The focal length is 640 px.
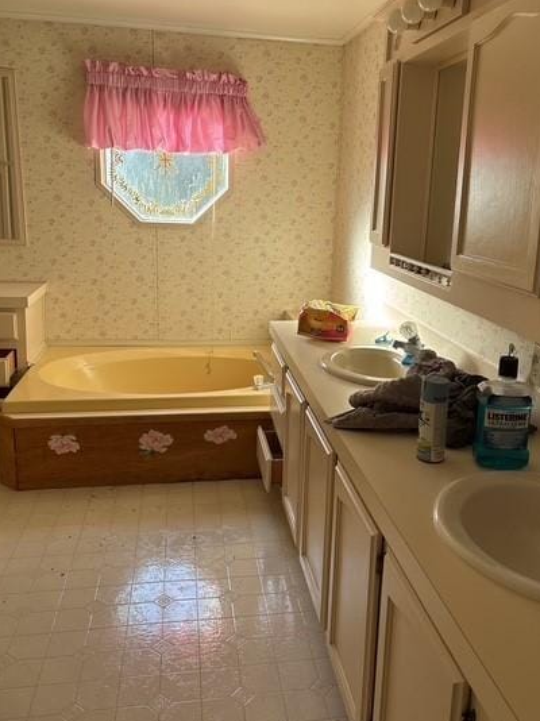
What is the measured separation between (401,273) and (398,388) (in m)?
0.63

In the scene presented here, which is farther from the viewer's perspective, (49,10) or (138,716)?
(49,10)

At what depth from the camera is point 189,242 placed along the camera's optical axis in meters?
3.80

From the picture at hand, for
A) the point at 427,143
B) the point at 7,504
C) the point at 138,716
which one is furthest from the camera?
the point at 7,504

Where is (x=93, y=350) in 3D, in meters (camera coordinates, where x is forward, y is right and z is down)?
(3.80, -1.03, -0.06)

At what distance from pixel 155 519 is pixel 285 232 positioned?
1900mm

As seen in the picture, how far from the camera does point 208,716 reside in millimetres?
1767

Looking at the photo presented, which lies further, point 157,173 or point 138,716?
point 157,173

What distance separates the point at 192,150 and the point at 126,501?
6.32ft

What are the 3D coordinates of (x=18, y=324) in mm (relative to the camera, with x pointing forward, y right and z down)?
(3346, -1292, -185)

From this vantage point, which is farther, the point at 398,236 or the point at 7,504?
the point at 7,504

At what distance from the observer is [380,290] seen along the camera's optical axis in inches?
118

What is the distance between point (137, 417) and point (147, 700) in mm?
1418

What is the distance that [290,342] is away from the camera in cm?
245

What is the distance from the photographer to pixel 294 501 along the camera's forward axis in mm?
2293

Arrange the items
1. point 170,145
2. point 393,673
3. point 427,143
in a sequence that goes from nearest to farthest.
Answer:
point 393,673 < point 427,143 < point 170,145

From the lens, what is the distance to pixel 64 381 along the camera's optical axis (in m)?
3.55

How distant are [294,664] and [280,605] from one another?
282mm

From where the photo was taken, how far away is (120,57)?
3.48 meters

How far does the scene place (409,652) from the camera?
3.67 ft

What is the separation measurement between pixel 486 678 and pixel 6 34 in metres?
3.70

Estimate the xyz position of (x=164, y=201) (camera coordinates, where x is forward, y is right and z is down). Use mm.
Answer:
(3752, -617, -926)

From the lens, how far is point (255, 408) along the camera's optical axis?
3137 mm
